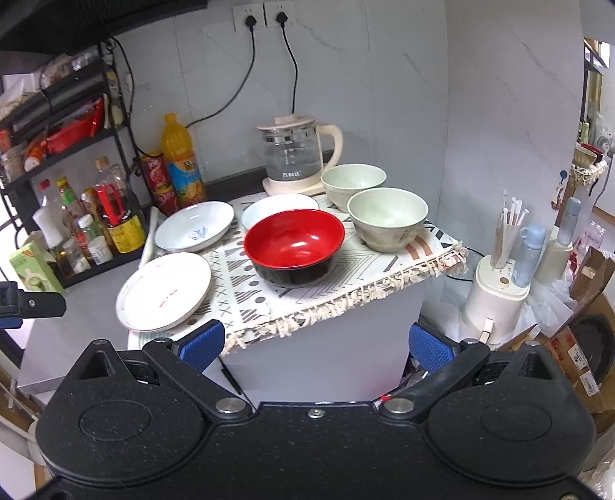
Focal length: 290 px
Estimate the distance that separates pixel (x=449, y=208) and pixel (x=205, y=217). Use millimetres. I'd say 1041 mm.
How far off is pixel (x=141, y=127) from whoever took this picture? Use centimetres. That's 60.6 cm.
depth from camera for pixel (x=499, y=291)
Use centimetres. It's 71.8 cm away.
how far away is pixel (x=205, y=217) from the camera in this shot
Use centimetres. Roughly 66.9 cm from the viewpoint.
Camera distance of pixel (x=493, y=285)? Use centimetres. I'd estimate 74.0 cm.
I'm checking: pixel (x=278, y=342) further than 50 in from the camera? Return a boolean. False
